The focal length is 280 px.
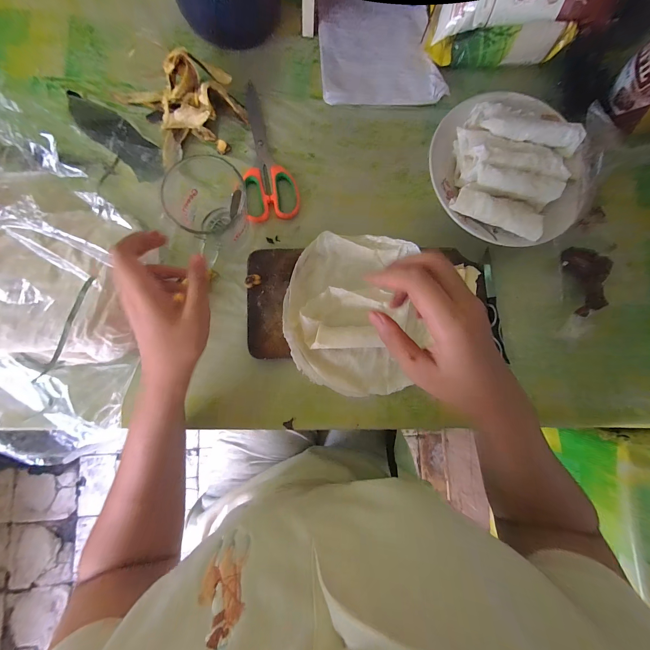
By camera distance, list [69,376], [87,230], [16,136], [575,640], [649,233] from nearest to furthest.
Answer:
1. [575,640]
2. [16,136]
3. [69,376]
4. [87,230]
5. [649,233]

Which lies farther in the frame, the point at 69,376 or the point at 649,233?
the point at 649,233

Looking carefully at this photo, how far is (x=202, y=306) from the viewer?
0.256 meters

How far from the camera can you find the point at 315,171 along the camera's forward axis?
38.2 cm

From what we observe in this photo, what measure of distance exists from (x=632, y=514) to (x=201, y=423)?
0.565 metres

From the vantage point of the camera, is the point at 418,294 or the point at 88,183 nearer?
the point at 418,294

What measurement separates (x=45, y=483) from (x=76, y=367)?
109.0cm

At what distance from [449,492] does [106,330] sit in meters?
0.990

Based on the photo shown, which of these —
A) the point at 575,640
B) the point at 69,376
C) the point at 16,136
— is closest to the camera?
the point at 575,640

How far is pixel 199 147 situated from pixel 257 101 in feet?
0.334

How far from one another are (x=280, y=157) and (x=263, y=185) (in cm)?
4.7

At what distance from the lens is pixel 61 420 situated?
1.025 ft

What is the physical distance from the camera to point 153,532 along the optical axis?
0.900 feet

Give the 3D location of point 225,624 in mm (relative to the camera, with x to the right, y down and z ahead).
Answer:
(-61, 184, 174)

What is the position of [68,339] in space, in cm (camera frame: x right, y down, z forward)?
(-25.9, 1.4, 28.6)

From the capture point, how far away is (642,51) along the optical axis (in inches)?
14.87

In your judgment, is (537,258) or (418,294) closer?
(418,294)

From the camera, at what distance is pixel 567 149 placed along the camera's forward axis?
0.351 metres

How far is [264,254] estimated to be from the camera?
350mm

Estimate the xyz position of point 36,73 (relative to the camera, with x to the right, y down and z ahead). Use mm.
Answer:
(-382, -333, 375)

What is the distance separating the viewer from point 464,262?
36.5cm

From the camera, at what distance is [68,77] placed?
0.373 metres

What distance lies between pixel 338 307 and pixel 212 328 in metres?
0.158
